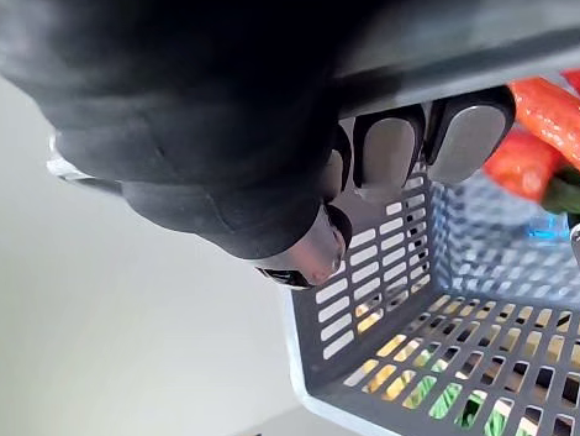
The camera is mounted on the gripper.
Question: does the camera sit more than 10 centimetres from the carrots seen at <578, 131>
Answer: yes

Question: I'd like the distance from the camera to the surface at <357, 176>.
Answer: approximately 11 centimetres

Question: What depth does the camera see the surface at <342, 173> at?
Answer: approximately 10 centimetres

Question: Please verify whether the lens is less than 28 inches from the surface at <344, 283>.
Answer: yes

